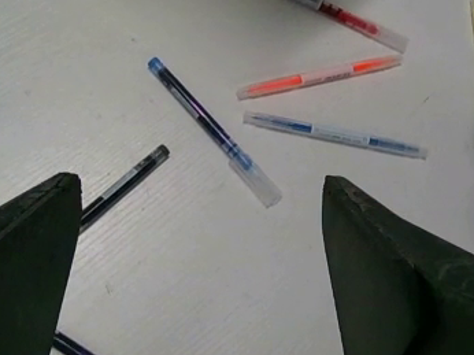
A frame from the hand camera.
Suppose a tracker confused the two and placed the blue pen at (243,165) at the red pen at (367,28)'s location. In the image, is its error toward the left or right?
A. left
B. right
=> B.
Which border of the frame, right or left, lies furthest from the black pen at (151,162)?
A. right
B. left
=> A.
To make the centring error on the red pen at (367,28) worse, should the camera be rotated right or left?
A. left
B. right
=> A.
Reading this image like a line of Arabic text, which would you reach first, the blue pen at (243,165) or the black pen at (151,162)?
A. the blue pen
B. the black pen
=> A.
